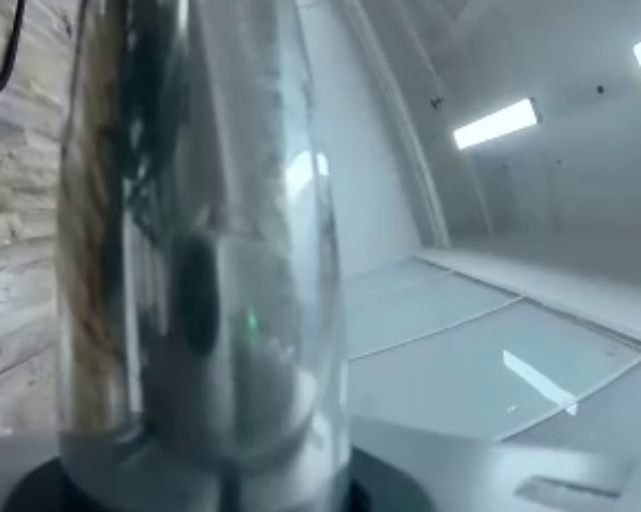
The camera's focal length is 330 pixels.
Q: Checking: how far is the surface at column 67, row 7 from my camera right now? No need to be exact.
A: The depth is 149 centimeters.
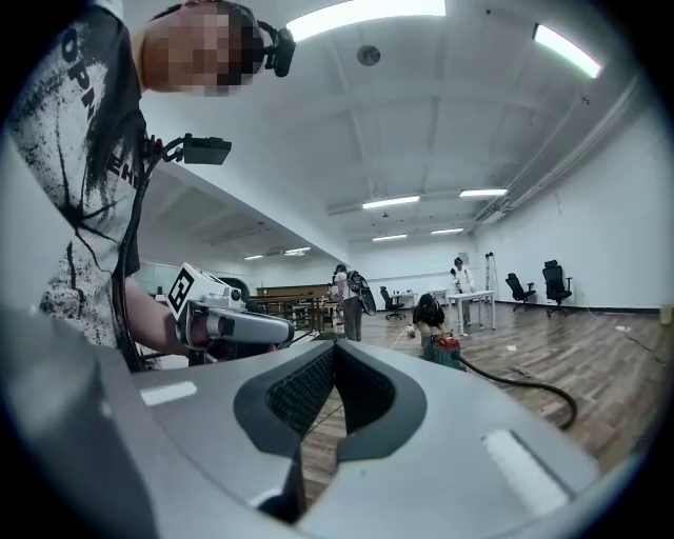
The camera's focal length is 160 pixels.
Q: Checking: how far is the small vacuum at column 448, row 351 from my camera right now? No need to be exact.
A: The depth is 138 centimeters.
